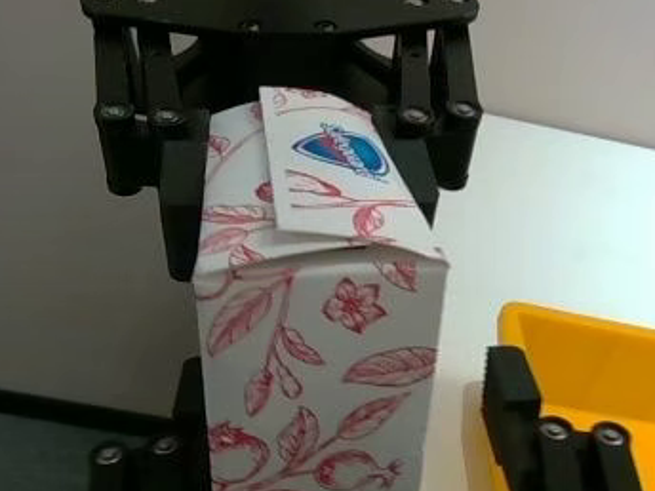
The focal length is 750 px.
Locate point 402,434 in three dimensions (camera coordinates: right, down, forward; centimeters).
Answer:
(1.3, 3.3, 12.8)

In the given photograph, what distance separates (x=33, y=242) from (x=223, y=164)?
34.73 inches

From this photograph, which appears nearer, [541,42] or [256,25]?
[256,25]

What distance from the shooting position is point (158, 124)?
15.7 cm

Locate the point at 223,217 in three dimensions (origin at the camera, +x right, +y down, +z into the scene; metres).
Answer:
(-0.017, -0.004, 0.125)

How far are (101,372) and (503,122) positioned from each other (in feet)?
2.144

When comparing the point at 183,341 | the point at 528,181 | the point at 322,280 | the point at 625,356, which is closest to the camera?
the point at 322,280

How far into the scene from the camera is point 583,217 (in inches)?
28.48

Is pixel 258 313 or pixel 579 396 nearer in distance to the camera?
pixel 258 313

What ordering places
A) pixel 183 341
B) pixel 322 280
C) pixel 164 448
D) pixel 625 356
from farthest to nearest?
pixel 183 341 → pixel 625 356 → pixel 164 448 → pixel 322 280

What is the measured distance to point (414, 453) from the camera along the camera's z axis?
13.0 centimetres

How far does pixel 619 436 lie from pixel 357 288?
74mm

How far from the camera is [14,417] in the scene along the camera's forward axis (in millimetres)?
1143

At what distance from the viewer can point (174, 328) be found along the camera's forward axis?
102.1 centimetres

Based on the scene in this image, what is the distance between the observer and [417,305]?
116 mm

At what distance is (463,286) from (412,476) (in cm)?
47.5

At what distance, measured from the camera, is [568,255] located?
0.658 m

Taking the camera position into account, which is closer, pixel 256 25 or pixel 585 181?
pixel 256 25

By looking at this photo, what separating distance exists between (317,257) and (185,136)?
54 millimetres

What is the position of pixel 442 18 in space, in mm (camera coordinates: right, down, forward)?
(27, -53, 178)

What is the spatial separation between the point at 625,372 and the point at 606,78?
0.482 metres

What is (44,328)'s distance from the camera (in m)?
1.035

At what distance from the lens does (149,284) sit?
0.980 m
